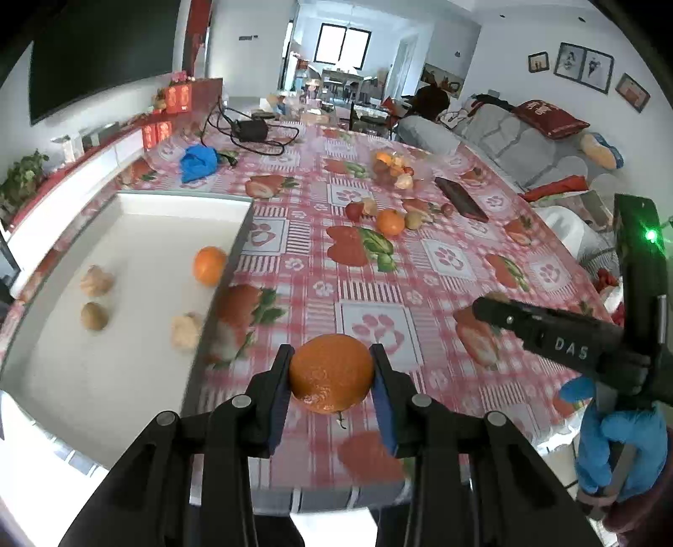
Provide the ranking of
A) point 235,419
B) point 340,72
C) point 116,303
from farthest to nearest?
point 340,72, point 116,303, point 235,419

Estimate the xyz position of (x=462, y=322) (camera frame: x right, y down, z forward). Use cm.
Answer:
(14.4, 3.8, 25.2)

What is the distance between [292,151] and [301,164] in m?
0.080

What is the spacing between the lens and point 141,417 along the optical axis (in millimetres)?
130

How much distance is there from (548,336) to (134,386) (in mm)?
265

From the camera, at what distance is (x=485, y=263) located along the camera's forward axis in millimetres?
343

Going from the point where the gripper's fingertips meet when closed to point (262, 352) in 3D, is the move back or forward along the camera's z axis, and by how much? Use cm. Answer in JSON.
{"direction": "forward", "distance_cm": 6.1}

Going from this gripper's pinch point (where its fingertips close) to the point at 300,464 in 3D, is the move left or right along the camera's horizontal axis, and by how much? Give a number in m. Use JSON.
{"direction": "left", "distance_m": 0.019}

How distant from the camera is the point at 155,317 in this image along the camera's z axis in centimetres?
18.4

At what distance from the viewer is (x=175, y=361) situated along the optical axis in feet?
0.543

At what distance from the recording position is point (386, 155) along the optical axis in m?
0.428

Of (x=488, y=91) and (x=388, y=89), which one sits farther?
(x=388, y=89)

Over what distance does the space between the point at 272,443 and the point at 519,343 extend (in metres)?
0.309

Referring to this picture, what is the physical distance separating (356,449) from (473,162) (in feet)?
2.523

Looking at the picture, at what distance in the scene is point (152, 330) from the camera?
0.577ft

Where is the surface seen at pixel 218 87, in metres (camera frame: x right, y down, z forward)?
(-1.247, -2.223, 2.043)

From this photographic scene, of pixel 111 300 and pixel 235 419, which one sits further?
pixel 111 300

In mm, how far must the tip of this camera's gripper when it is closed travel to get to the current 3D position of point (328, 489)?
98

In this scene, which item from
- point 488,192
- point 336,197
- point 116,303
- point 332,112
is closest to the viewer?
point 116,303

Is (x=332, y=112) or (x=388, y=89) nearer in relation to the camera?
(x=332, y=112)

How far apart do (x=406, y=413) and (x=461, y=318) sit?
0.215m

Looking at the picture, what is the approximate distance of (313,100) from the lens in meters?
1.024

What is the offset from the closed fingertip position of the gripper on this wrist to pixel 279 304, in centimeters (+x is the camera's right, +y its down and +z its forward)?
(-4.4, -1.9, 9.6)

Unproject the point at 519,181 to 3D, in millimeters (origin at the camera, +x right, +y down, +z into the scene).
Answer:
(1352, -754, 1360)

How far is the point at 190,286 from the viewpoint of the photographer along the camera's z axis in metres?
0.214

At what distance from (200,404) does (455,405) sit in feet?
0.664

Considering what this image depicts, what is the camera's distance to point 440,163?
66.5cm
